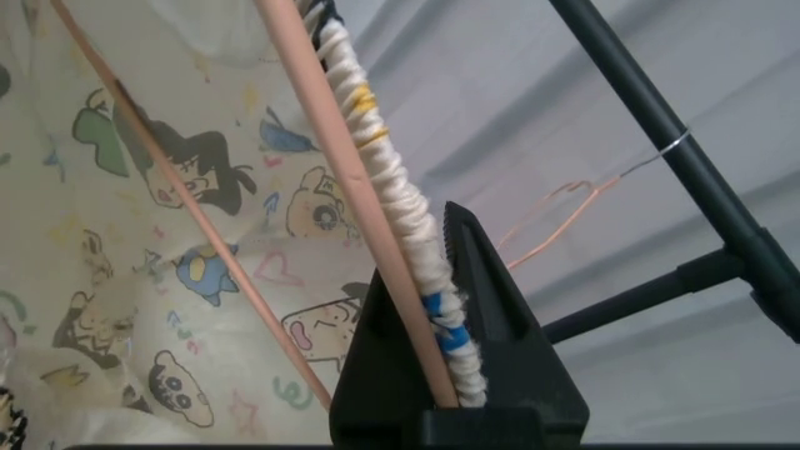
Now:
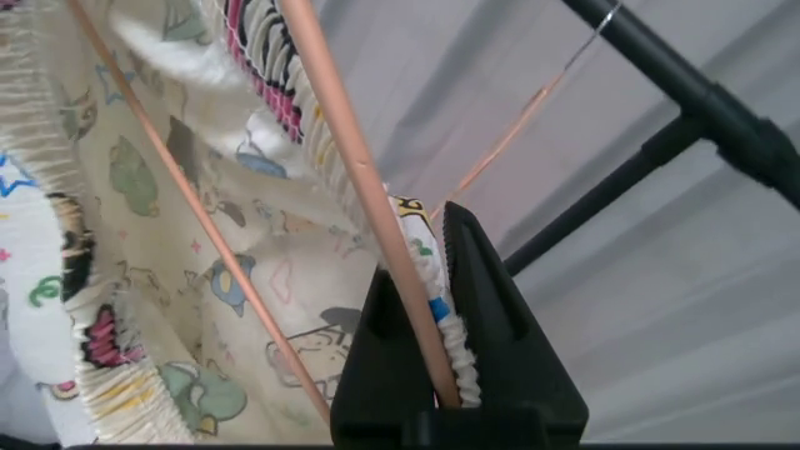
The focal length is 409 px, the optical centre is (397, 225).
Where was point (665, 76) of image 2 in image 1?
[716, 210]
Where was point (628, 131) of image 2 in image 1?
[650, 240]
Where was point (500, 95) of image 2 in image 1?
[534, 172]
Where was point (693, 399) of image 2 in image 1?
out of view
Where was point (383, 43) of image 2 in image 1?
[435, 94]
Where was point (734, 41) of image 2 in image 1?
[771, 184]
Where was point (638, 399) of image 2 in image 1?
out of view
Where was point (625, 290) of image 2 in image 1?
[612, 395]
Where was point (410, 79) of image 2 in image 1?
[452, 134]
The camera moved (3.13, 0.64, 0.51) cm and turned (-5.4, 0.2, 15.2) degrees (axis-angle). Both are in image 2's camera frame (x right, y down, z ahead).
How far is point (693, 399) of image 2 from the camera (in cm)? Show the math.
Same point in image 1: out of view, so can't triangulate
Depth by eye ≈ 99.3 cm
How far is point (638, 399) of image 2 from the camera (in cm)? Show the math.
Same point in image 1: out of view, so can't triangulate
Depth by eye ≈ 110.1 cm
